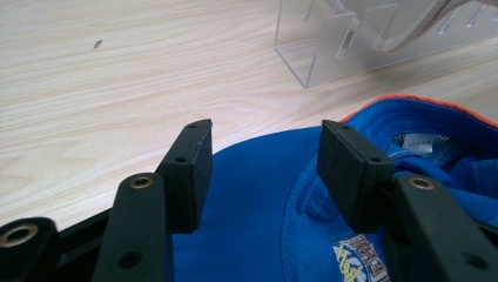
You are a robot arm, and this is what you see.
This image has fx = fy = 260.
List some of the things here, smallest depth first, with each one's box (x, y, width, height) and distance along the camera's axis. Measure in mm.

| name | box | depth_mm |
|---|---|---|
| blue cap | [173, 95, 325, 187] | 147 |
| clear acrylic rack | [276, 0, 222, 88] | 194 |

